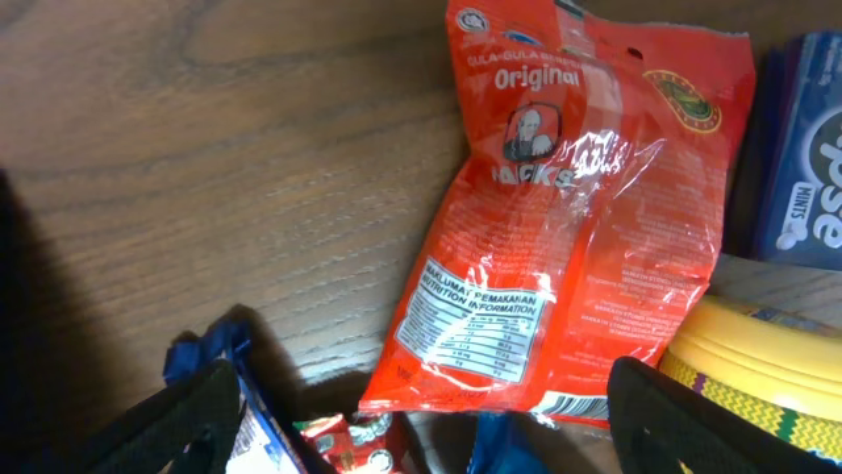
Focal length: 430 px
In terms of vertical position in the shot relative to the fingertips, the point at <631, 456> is further down.
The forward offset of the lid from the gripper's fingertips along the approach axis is 3 cm.
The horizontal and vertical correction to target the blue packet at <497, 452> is 3 cm to the right and 7 cm down.
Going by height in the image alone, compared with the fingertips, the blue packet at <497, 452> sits lower.
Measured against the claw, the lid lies right.
